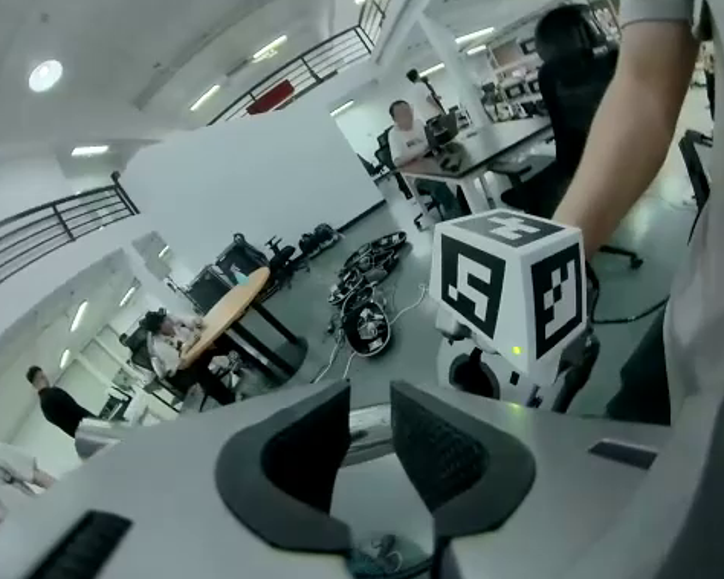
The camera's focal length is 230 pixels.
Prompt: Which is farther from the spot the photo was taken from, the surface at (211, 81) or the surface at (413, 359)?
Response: the surface at (211, 81)

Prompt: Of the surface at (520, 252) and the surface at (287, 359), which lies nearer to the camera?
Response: the surface at (520, 252)

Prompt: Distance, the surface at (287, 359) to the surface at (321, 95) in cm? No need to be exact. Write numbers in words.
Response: five hundred twenty-one centimetres

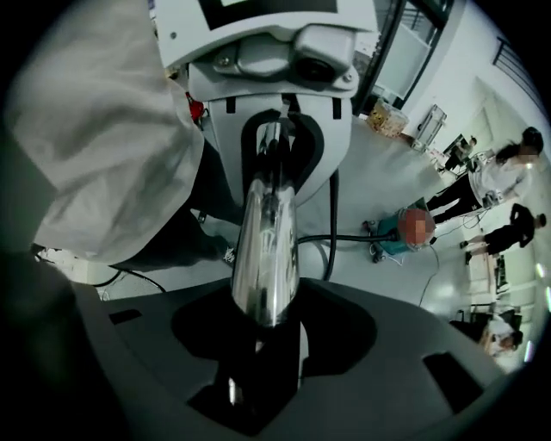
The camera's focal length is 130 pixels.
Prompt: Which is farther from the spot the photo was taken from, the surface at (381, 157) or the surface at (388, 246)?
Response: the surface at (381, 157)

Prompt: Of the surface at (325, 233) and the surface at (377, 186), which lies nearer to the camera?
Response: the surface at (325, 233)

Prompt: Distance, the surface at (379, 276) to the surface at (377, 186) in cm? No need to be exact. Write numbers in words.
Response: ninety-five centimetres

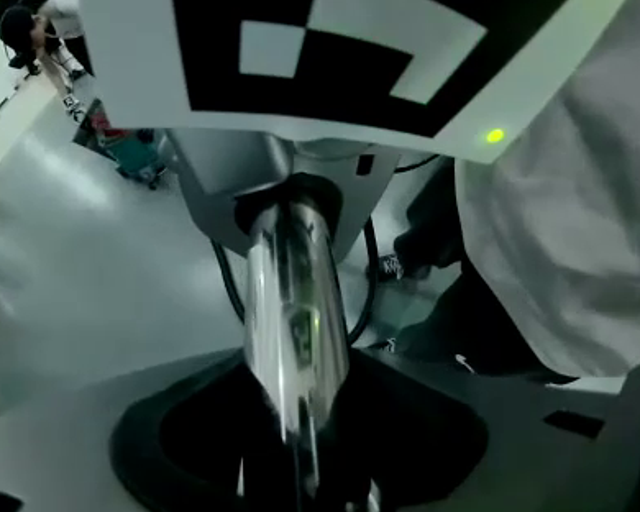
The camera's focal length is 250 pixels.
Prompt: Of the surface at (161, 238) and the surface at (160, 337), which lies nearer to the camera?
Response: the surface at (160, 337)

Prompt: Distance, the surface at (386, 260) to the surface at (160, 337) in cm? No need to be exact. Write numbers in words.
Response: one hundred three centimetres

